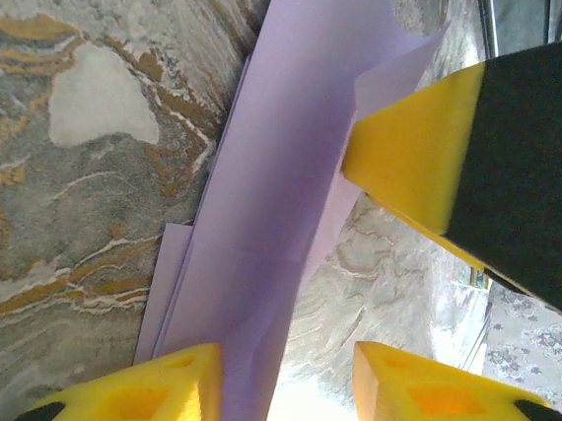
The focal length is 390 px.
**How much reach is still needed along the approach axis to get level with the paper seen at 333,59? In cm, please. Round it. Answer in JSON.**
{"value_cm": 6}

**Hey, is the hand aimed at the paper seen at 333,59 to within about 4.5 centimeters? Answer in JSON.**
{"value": false}

